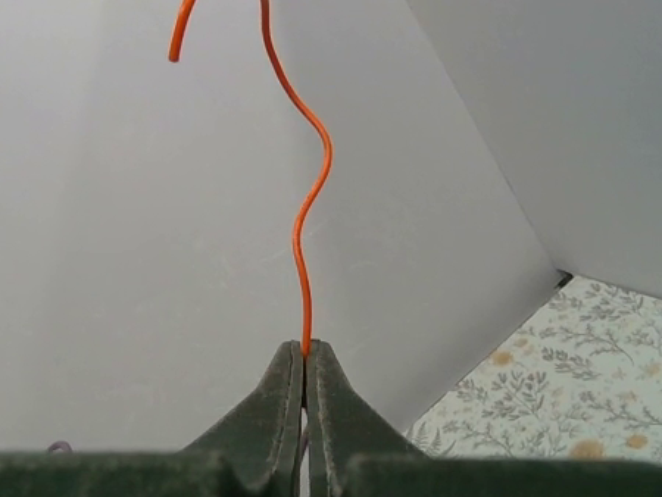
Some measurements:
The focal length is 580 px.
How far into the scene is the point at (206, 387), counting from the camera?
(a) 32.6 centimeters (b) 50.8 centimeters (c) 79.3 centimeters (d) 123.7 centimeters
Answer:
c
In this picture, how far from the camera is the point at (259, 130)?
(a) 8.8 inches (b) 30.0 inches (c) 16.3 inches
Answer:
b
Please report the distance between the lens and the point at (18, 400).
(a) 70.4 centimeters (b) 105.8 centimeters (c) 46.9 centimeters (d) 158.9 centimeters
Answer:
a
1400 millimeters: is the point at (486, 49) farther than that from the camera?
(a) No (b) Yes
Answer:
a
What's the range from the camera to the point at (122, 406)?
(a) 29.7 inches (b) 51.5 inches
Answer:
a
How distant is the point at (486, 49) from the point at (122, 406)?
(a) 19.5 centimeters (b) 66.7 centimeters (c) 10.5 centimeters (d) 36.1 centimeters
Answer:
b
